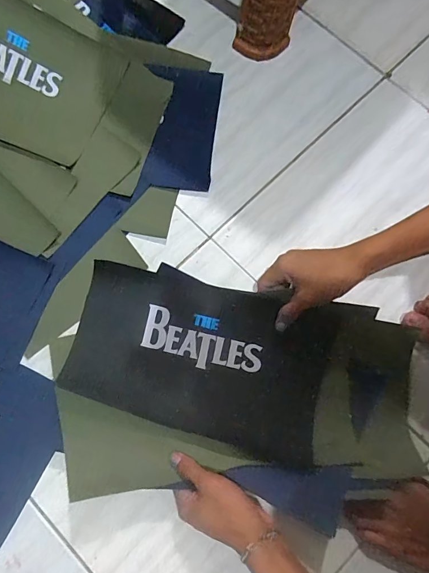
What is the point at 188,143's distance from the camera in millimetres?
597

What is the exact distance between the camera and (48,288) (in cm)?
49.4

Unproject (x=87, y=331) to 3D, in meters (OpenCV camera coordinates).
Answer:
(-0.162, 0.058, 0.466)

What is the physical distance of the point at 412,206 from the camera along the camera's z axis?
627 mm

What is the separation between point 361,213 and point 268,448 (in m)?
0.369

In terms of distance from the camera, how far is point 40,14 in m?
0.564

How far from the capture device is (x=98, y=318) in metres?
0.477

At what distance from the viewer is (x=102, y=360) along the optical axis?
18.11 inches

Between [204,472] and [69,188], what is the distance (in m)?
0.419

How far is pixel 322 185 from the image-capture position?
616mm

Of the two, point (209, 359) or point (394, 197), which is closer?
point (209, 359)

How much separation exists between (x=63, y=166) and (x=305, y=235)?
365mm

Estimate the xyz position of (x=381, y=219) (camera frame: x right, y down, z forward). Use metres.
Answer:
(0.241, -0.096, 0.615)

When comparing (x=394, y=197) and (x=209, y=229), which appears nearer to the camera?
(x=209, y=229)

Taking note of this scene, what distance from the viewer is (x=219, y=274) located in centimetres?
54.3

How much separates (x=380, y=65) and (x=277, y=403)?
1.852 ft

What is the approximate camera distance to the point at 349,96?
2.235ft

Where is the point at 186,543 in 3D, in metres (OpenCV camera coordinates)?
(-0.035, 0.309, 0.441)

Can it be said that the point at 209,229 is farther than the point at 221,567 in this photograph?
Yes

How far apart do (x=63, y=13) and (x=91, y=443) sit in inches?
24.41

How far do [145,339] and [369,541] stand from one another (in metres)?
0.358
